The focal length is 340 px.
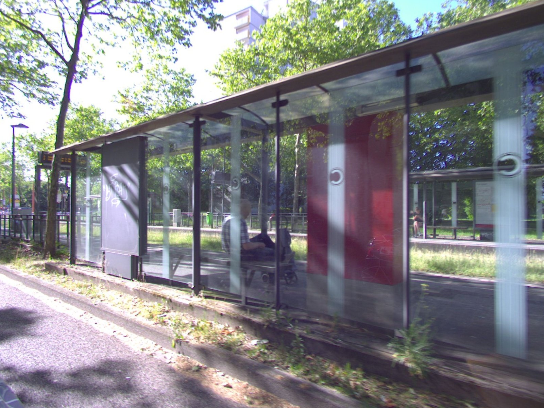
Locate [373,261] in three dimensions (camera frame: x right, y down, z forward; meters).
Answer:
(2.61, 1.45, 8.91)

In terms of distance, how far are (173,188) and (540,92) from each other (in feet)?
13.7

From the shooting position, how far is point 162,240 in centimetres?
487

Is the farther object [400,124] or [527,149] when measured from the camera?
[400,124]

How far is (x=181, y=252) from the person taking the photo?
838 centimetres

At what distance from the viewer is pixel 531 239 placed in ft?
7.63

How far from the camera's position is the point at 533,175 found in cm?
234

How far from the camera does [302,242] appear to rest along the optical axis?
14097mm

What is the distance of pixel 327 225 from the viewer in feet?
11.0

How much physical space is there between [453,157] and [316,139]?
4292 cm

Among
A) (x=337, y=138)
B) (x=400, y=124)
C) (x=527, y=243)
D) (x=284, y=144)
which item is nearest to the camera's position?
(x=527, y=243)

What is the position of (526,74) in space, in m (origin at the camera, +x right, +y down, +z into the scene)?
(1.70, -0.84, 2.37)

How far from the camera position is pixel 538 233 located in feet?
7.61

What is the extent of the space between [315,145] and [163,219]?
254 cm

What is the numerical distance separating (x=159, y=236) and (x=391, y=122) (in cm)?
331

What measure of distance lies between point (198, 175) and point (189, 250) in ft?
16.9

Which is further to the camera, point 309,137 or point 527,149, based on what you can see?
point 309,137

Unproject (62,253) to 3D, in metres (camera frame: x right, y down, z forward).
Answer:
(-5.50, 1.25, 8.58)

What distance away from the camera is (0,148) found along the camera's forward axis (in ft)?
149

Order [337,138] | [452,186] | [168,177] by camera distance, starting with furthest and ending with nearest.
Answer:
1. [452,186]
2. [168,177]
3. [337,138]

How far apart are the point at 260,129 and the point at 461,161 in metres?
34.5

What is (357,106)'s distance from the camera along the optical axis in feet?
10.4

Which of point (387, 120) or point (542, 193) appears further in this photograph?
point (387, 120)
